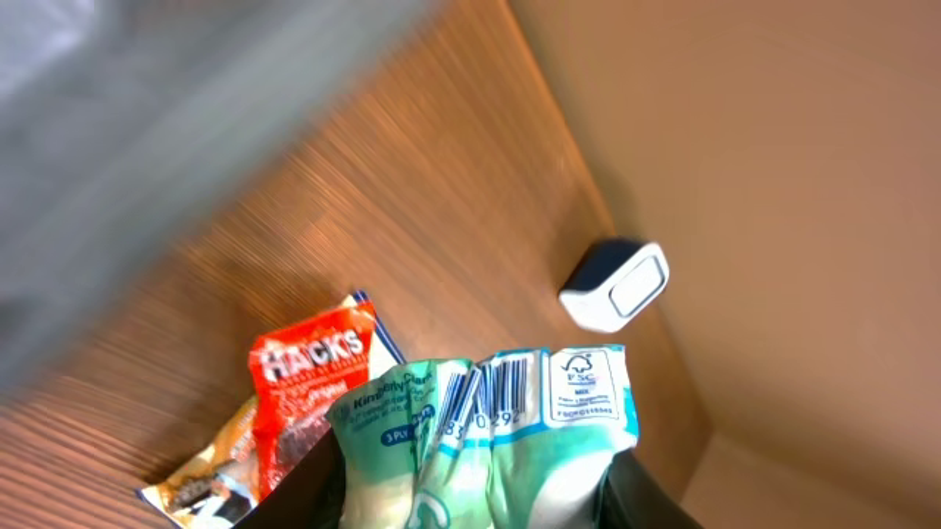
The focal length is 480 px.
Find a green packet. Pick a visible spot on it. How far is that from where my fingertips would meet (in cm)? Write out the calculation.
Where the fingertips would meet: pixel (466, 435), depth ≈ 9.5 cm
Green packet: pixel (481, 443), depth ≈ 7.4 cm
Ahead = object depth - fingertip depth = 7.4 - 9.5 = -2.1 cm
Right of the fingertips ≈ 0.3 cm
Down from the fingertips ≈ -0.6 cm
Distance = √(ahead² + right² + down²) = √((-2.1)² + 0.3² + (-0.6)²) = 2.2 cm
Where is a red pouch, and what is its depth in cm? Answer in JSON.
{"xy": [309, 359], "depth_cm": 35.8}
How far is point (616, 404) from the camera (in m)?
0.075
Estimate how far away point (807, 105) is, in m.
0.386
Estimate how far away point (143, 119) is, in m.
0.304
